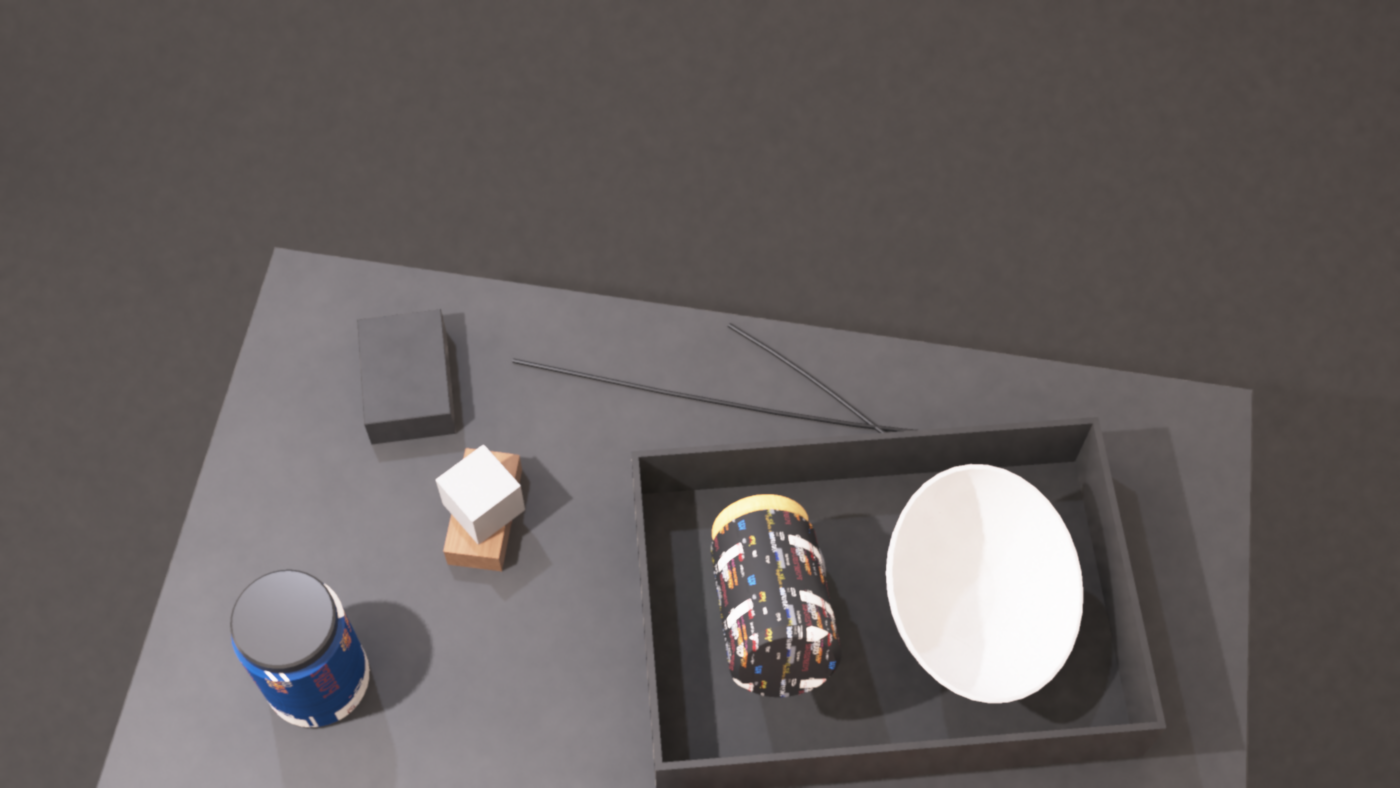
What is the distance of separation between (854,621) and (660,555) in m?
0.167

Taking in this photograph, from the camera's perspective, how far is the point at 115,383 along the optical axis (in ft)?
7.473

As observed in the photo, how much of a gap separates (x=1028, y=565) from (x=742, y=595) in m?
0.250

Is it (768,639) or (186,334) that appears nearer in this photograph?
(768,639)

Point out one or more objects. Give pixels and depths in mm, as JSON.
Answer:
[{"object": "block", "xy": [481, 494], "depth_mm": 1357}]

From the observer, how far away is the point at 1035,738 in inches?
49.99

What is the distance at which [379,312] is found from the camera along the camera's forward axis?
4.989 ft

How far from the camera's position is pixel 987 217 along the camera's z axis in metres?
2.414

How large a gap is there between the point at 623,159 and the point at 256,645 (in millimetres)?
1344

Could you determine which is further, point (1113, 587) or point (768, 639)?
point (1113, 587)

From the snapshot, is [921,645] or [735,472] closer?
[921,645]

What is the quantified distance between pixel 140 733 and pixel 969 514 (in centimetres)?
67.0

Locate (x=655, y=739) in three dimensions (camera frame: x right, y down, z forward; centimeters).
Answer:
(-3.3, 25.5, 126.6)

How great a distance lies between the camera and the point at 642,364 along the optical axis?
1.499m

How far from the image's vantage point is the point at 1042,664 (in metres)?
1.321

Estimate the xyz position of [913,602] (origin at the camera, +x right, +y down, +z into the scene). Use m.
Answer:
(0.164, 0.160, 1.317)

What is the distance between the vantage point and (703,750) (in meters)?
1.336

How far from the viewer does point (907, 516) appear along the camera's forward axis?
4.261 ft
